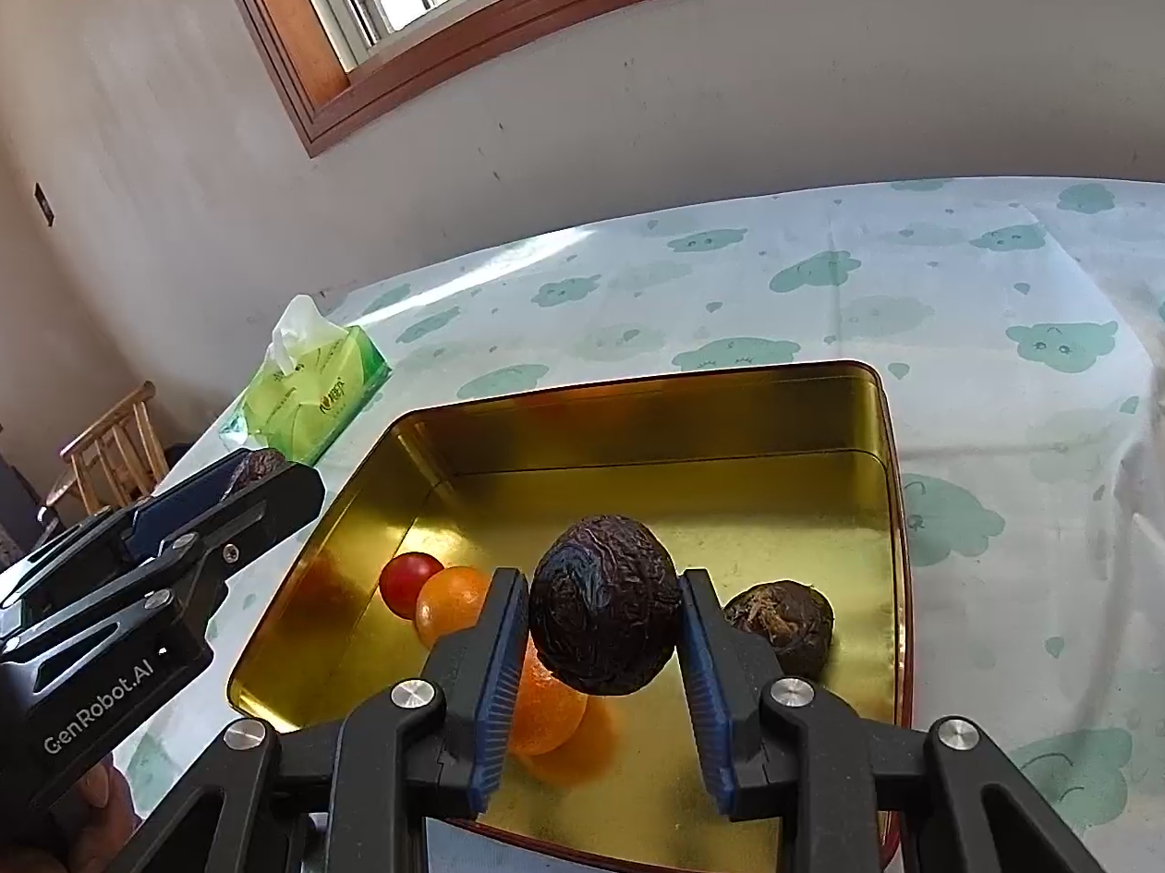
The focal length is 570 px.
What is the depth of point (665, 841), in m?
0.142
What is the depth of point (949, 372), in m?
0.241
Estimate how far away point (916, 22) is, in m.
0.376
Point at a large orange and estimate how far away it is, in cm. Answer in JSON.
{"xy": [452, 598], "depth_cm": 20.4}
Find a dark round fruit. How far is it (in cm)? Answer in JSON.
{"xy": [605, 598], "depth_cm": 10.1}
